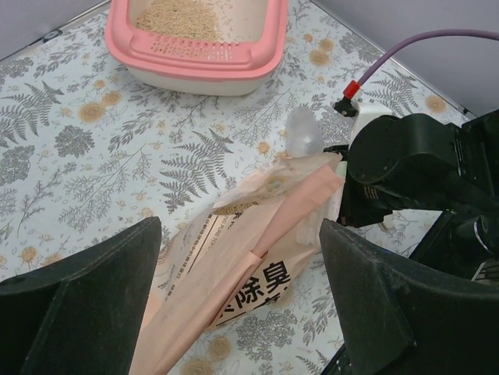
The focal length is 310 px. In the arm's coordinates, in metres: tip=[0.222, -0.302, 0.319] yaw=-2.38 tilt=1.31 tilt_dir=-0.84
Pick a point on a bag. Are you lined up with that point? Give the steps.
Bag: at (252, 261)
Spot straight below the gripper: (217, 293)
Error right in the picture ~ 0.009 m
Error up in the picture ~ -0.011 m, ignoring height (the point only appears above the landing spot because of the viewpoint)
Picture right, in the arm's axes = (cos(yaw), sin(yaw)) = (cos(-2.38), sin(-2.38)) = (-0.724, -0.690)
Picture up, in the arm's axes = (-sin(yaw), cos(yaw)) = (0.690, -0.724)
Move = error right * picture right + error up * picture up = 0.009 * (-0.724, -0.690) + (-0.011) * (0.690, -0.724) = (-0.014, 0.002) m
Target = tip + move = (0.222, -0.302) + (-0.014, 0.002) = (0.208, -0.300) m
Distance to move = sqrt((-0.014)**2 + 0.002**2) = 0.014 m
Lined up (within 0.02 m)? 0.014 < 0.02, so yes
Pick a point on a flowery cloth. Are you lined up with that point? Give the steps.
Flowery cloth: at (104, 151)
Spot straight below the gripper: (217, 293)
Error right in the picture ~ -0.185 m
Error up in the picture ~ 0.208 m
Picture right, in the arm's axes = (cos(yaw), sin(yaw)) = (cos(-2.38), sin(-2.38)) = (-0.724, -0.690)
Picture up, in the arm's axes = (-sin(yaw), cos(yaw)) = (0.690, -0.724)
Move = error right * picture right + error up * picture up = -0.185 * (-0.724, -0.690) + 0.208 * (0.690, -0.724) = (0.277, -0.023) m
Target = tip + move = (0.222, -0.302) + (0.277, -0.023) = (0.499, -0.325) m
Distance to move = sqrt(0.277**2 + (-0.023)**2) = 0.278 m
Lined up (within 0.02 m)? 0.278 >= 0.02, so no
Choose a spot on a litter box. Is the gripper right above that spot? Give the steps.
Litter box: at (229, 66)
Spot straight below the gripper: (217, 293)
Error right in the picture ~ 0.003 m
Error up in the picture ~ 0.308 m
Picture right, in the arm's axes = (cos(yaw), sin(yaw)) = (cos(-2.38), sin(-2.38)) = (-0.724, -0.690)
Picture up, in the arm's axes = (-sin(yaw), cos(yaw)) = (0.690, -0.724)
Move = error right * picture right + error up * picture up = 0.003 * (-0.724, -0.690) + 0.308 * (0.690, -0.724) = (0.210, -0.225) m
Target = tip + move = (0.222, -0.302) + (0.210, -0.225) = (0.432, -0.527) m
Distance to move = sqrt(0.210**2 + (-0.225)**2) = 0.308 m
Lined up (within 0.02 m)? 0.308 >= 0.02, so no
